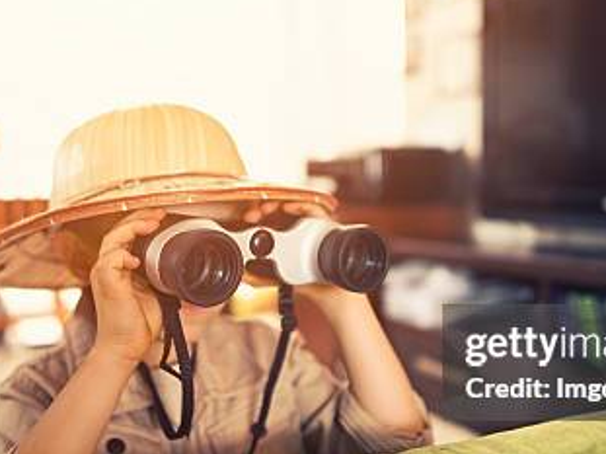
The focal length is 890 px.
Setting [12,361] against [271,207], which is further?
[12,361]

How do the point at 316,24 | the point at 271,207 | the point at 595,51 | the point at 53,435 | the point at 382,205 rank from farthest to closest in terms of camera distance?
the point at 316,24, the point at 382,205, the point at 595,51, the point at 271,207, the point at 53,435

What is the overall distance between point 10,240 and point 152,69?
3.58 meters

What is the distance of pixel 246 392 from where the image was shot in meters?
0.89

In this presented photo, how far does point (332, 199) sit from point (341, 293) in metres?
0.09

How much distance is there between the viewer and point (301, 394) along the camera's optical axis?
90cm

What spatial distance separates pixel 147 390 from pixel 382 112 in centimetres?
324

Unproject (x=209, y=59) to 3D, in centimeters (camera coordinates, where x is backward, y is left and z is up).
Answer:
(-445, 46, 83)

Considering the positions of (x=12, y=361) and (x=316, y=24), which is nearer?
(x=12, y=361)

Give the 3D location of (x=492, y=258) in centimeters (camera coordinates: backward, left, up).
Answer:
(-234, -50, -8)

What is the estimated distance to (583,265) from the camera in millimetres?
2092

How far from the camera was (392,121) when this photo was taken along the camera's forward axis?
386 centimetres

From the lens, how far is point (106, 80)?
4223 millimetres

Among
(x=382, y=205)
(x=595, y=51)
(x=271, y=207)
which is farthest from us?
(x=382, y=205)

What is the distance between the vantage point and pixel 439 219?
3.11m

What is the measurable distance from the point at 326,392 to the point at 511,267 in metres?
1.48

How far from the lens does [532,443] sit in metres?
0.48

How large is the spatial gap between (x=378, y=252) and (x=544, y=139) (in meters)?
1.92

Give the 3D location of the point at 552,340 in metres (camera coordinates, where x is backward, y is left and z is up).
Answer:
(-0.90, -0.25, -0.12)

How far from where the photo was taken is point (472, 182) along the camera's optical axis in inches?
125

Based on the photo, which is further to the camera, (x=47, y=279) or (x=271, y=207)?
(x=47, y=279)

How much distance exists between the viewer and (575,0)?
7.73ft

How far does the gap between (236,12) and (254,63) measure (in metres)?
0.26
